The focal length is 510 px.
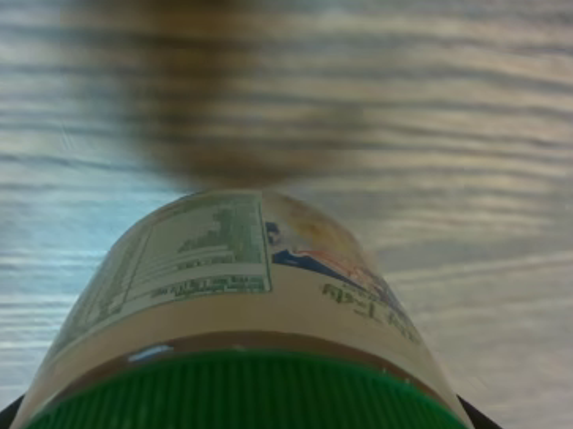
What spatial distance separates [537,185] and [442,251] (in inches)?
1.44

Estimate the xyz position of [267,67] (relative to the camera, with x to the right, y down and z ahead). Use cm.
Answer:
(-0.5, -3.8, 13.4)

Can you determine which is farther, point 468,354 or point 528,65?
point 468,354

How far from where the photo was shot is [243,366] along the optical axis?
0.197ft

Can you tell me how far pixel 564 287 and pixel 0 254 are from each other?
200mm

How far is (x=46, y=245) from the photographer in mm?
152

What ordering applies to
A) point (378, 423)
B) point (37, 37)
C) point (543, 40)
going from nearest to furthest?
point (378, 423)
point (37, 37)
point (543, 40)

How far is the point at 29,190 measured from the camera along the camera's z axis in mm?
141

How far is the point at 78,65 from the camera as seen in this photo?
0.125 metres

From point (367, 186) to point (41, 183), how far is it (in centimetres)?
9.5

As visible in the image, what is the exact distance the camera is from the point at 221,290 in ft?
0.240

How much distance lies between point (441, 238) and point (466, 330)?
0.051 meters

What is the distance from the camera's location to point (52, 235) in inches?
5.92

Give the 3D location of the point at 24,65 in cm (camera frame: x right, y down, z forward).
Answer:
(-6.5, -3.7, 12.3)

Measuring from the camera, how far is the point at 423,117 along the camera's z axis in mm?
150

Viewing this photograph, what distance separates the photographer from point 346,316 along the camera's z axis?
73 millimetres

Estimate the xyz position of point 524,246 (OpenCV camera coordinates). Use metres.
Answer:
(0.084, 0.012, 0.185)

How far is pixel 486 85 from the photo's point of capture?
0.486ft

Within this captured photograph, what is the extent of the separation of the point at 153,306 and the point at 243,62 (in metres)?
0.080

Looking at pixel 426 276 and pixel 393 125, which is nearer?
pixel 393 125

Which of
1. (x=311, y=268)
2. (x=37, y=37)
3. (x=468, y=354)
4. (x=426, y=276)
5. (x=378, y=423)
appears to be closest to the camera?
(x=378, y=423)

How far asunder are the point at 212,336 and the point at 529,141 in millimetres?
133

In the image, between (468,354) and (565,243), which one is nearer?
(565,243)
